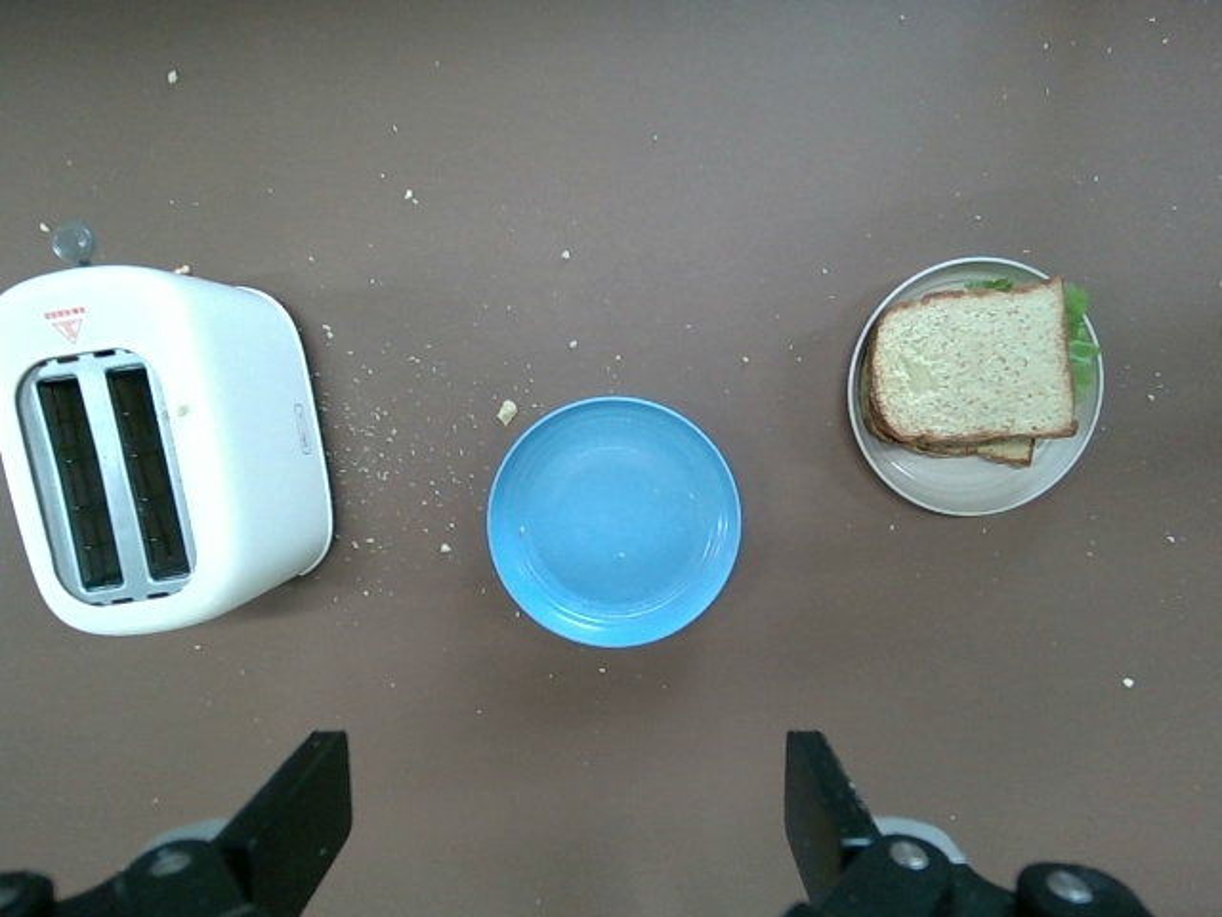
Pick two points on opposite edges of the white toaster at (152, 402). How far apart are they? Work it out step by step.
Actual size: about 21.2 cm
Opposite edges: (126, 266), (194, 621)
Size in the image = sqrt((194 - 126)^2 + (621 - 266)^2) = 361 px
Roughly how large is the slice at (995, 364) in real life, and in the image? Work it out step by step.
Actual size: about 13.9 cm
Opposite edges: (868, 377), (1068, 357)
Size in the image = sqrt((1068 - 868)^2 + (377 - 357)^2) = 201 px
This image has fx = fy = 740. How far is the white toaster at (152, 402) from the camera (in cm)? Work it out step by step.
Distance = focal length * actual size / size in the image = 740 * 21.2 / 361 = 43.5 cm
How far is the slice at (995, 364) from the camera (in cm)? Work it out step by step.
Distance = focal length * actual size / size in the image = 740 * 13.9 / 201 = 51.2 cm
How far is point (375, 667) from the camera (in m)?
0.61
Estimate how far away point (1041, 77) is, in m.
0.56
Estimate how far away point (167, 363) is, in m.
0.43
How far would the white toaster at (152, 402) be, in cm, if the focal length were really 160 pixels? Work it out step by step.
Distance = focal length * actual size / size in the image = 160 * 21.2 / 361 = 9.4 cm
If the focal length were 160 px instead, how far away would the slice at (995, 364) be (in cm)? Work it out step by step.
Distance = focal length * actual size / size in the image = 160 * 13.9 / 201 = 11.1 cm
